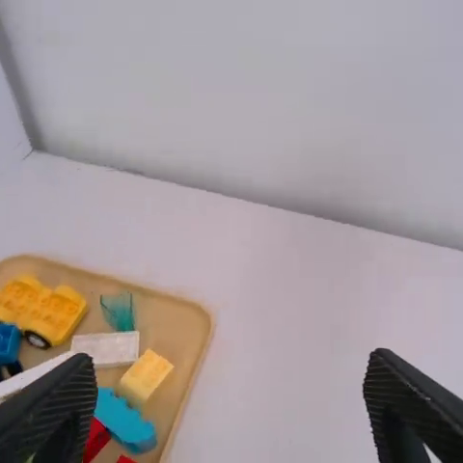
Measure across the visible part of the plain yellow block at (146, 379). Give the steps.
True span ≈ 3.2 cm
Edge pixels: (131, 366), (157, 388)
Span in the image = √((157 - 131)² + (388 - 366)²) = 34 px
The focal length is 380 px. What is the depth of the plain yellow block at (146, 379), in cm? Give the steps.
Depth = focal length · true span / span in the image = 380 · 3.2 / 34 = 35.8 cm
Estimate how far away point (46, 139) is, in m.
0.626
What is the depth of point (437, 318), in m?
0.424
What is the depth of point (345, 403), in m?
0.351
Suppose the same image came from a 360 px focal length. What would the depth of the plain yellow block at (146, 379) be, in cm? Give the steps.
Depth = focal length · true span / span in the image = 360 · 3.2 / 34 = 33.9 cm
